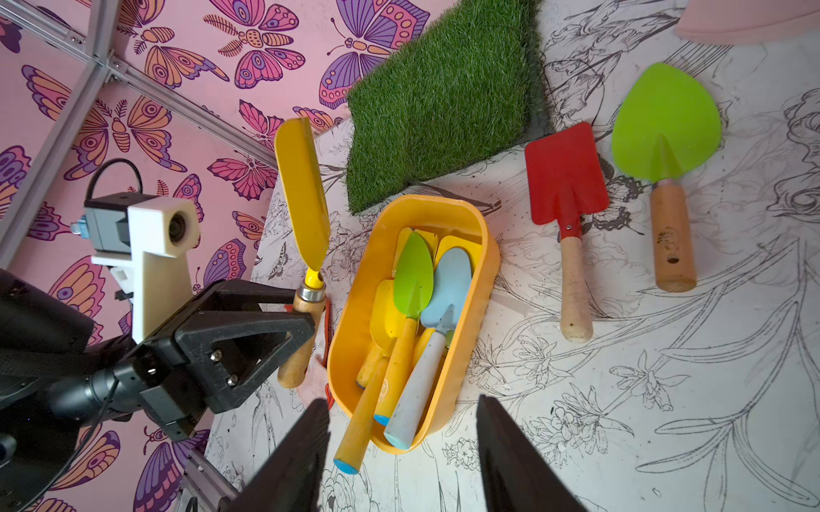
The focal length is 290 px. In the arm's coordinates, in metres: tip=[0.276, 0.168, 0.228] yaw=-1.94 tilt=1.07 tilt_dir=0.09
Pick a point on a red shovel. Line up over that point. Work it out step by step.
Red shovel: pixel (568, 187)
Where the gripper would land: (564, 406)
Gap right in the picture ≈ 0.045 m
Gap up in the picture ≈ 0.185 m
Picture right, in the arm's axes = (cos(yaw), sin(yaw)) = (cos(-1.94), sin(-1.94)) = (-0.361, -0.933)
Picture up, in the arm's axes = (-sin(yaw), cos(yaw)) = (0.933, -0.361)
Move = gap right × picture right + gap up × picture up = 0.045 × (-0.361, -0.933) + 0.185 × (0.933, -0.361) = (0.156, -0.109) m
Target = tip + move = (0.276, 0.168) + (0.156, -0.109) = (0.432, 0.059) m
Length of the move = √(0.156² + (-0.109)²) = 0.190 m
Lined up before the move (within 0.02 m)? 0.190 ≥ 0.02, so no
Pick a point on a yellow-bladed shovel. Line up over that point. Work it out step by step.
Yellow-bladed shovel: pixel (300, 196)
Where the gripper would land: (564, 406)
Gap right in the picture ≈ -0.074 m
Gap up in the picture ≈ 0.108 m
Picture right, in the arm's axes = (cos(yaw), sin(yaw)) = (cos(-1.94), sin(-1.94)) = (-0.361, -0.933)
Picture up, in the arm's axes = (-sin(yaw), cos(yaw)) = (0.933, -0.361)
Move = gap right × picture right + gap up × picture up = -0.074 × (-0.361, -0.933) + 0.108 × (0.933, -0.361) = (0.127, 0.030) m
Target = tip + move = (0.276, 0.168) + (0.127, 0.030) = (0.403, 0.198) m
Length of the move = √(0.127² + 0.030²) = 0.130 m
Lined up before the move (within 0.02 m)? 0.130 ≥ 0.02, so no
